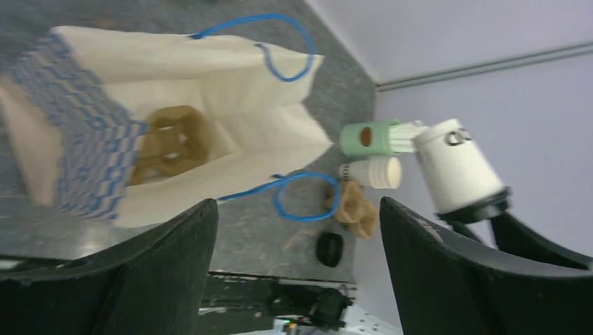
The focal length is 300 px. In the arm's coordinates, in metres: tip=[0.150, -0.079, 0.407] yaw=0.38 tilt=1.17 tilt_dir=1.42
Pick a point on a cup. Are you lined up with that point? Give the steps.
Cup: pixel (459, 167)
Spot straight below the gripper: (73, 190)
Offset right in the picture ≈ 0.270 m
Offset up in the picture ≈ 0.024 m
Picture right, in the arm's axes = (cos(yaw), sin(yaw)) = (cos(0.38), sin(0.38)) = (0.929, 0.371)
Picture up, in the arm's axes = (-sin(yaw), cos(yaw)) = (-0.371, 0.929)
Move = offset right · picture right + offset up · picture up = 0.270 · (0.929, 0.371) + 0.024 · (-0.371, 0.929) = (0.242, 0.122) m
Goal = tip + move = (0.150, -0.079) + (0.242, 0.122) = (0.392, 0.043) m
Length of the move = √(0.242² + 0.122²) = 0.271 m
Lined up (within 0.02 m)? 0.271 ≥ 0.02, so no
